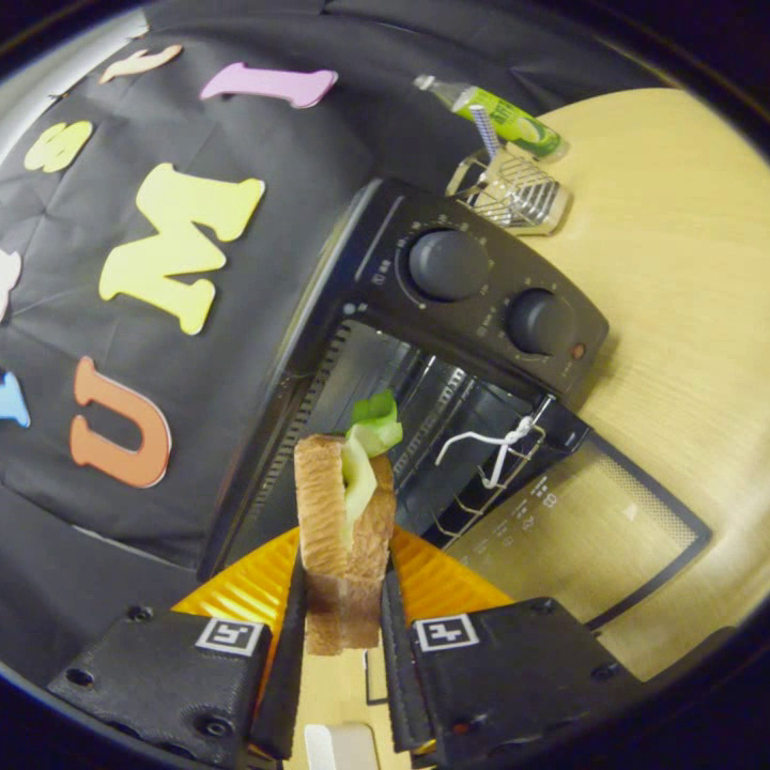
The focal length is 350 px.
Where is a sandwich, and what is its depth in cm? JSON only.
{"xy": [326, 501], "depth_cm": 11.0}
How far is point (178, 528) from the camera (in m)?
0.758
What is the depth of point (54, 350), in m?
0.607
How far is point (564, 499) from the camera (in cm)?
18.7
